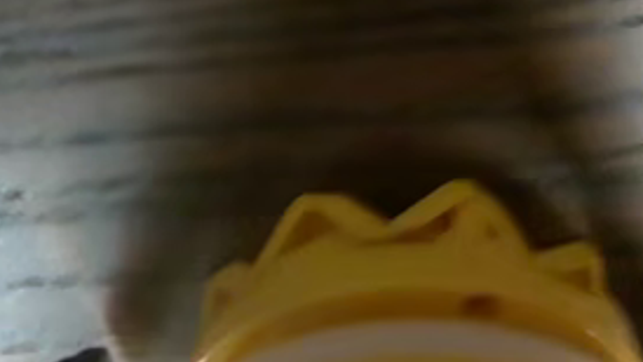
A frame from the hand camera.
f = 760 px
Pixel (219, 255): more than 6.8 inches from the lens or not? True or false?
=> false
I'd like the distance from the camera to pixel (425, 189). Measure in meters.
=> 0.08 meters
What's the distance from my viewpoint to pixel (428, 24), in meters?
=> 0.07 meters
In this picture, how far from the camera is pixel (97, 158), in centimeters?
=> 8 centimeters
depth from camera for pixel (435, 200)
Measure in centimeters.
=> 8 centimeters
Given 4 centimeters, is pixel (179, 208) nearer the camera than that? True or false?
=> false
